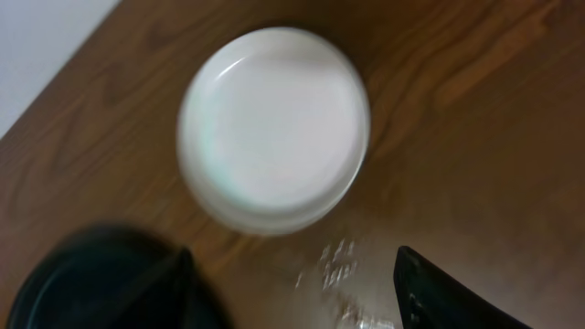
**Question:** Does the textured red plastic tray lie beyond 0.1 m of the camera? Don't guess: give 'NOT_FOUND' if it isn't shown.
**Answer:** NOT_FOUND

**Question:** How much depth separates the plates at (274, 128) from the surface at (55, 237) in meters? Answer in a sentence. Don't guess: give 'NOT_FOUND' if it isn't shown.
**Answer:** The additional distance from the camera to the surface at (55, 237), beyond the plates at (274, 128), is 0.100 m.

